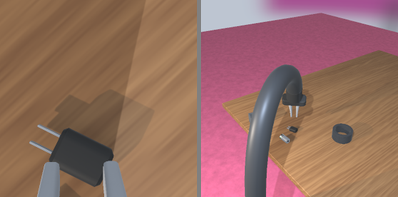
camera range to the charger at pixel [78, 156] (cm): 24.7
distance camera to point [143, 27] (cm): 26.7
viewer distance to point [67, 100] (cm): 26.7
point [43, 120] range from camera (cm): 26.6
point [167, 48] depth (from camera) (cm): 26.8
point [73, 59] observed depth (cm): 26.7
